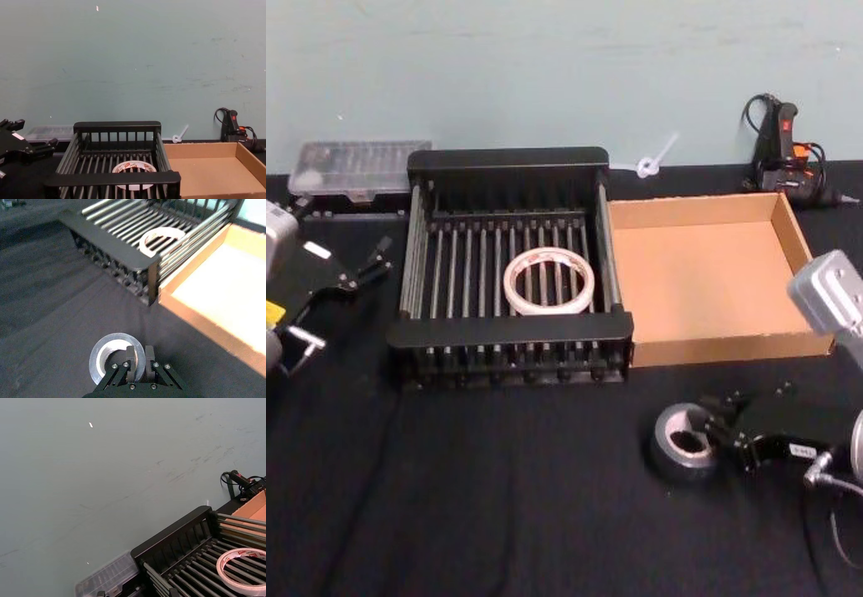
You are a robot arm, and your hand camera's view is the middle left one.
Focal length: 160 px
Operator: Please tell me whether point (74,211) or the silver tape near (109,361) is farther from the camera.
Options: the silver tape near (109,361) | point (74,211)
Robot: point (74,211)
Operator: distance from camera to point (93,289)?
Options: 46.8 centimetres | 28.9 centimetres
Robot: 28.9 centimetres
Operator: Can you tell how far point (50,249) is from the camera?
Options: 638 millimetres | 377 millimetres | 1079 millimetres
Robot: 377 millimetres
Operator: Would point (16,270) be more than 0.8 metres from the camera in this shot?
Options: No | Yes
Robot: No
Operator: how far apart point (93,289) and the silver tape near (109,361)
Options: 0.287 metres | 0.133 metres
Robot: 0.133 metres
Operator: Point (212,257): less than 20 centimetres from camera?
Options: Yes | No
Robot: No
